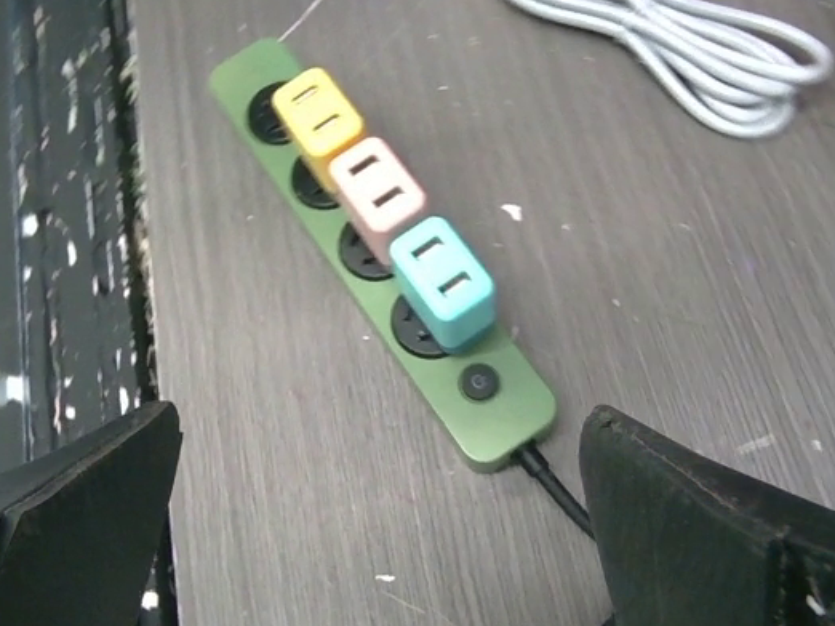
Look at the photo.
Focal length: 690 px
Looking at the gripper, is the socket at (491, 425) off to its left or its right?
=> Right.
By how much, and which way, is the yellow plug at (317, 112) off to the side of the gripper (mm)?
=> Left: 25 mm.
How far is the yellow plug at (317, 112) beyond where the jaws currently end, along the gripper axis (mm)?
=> 173 mm.
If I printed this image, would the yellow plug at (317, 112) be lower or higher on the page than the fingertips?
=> Higher.
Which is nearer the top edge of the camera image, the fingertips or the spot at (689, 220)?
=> The spot at (689, 220).
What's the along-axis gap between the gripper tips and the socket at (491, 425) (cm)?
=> 7.5 cm.
